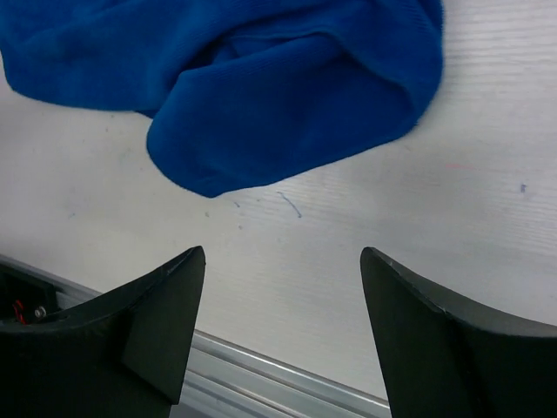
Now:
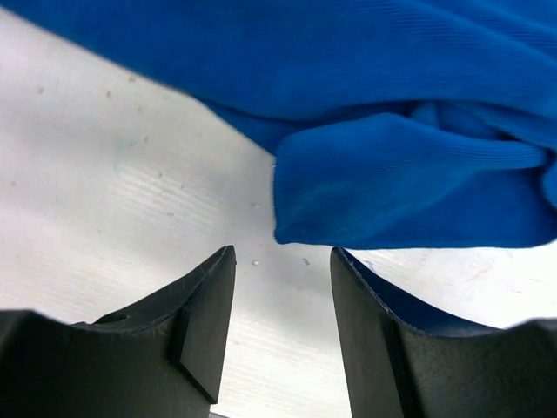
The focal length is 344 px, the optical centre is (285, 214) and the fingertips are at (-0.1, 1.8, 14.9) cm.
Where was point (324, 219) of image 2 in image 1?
[215, 168]
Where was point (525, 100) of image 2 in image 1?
[261, 6]
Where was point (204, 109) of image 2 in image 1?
[145, 116]
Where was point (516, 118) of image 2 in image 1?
[278, 22]
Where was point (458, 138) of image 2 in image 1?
[228, 63]
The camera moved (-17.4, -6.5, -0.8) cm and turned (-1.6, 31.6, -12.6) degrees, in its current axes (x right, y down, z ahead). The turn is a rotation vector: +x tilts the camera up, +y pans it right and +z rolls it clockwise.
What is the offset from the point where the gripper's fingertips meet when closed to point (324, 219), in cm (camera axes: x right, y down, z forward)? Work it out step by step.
In image 1: (215, 168)
Lens distortion: small
Without the rotation = (215, 168) rotated by (1.6, -31.6, 12.6) degrees = (-16, 96)
Parallax in x = -16 - 324 = -340 px
Pixels from centre = -16 - 285 = -301 px
Depth = (focal length * move right - pixels from centre * move ahead) / parallax = (344 * (-17.4) - (-301) * (-0.8)) / (-340) = (-5985.6 - 240.8) / (-340) = -6226.4 / (-340) = 18.3 cm
Right of the camera = (x - centre x) * depth / focal length = (324 - 285) * 18.3 / 344 = 2.1 cm
Down from the camera = (y - centre y) * depth / focal length = (219 - 214) * 18.3 / 344 = 0.3 cm
Offset = (right, down, depth) - fingertips = (2.1, 0.3, 18.3) - (-0.1, 1.8, 14.9) = (2.2, -1.5, 3.4) cm
Between the fingers? no
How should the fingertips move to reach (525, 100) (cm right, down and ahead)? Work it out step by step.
In image 1: (261, 6)
Lens distortion: small
Without the rotation = (261, 6) rotated by (1.6, -31.6, 12.6) degrees = (102, -70)
Parallax in x = 102 - 525 = -423 px
Pixels from centre = 102 - 285 = -183 px
Depth = (focal length * move right - pixels from centre * move ahead) / parallax = (344 * (-17.4) - (-183) * (-0.8)) / (-423) = (-5985.6 - 146.4) / (-423) = -6132 / (-423) = 14.5 cm
Right of the camera: about 10.3 cm
Down from the camera: about -4.9 cm
Offset = (right, down, depth) - fingertips = (10.3, -4.9, 14.5) - (-0.1, 1.8, 14.9) = (10.4, -6.7, -0.4) cm
Between the fingers? no
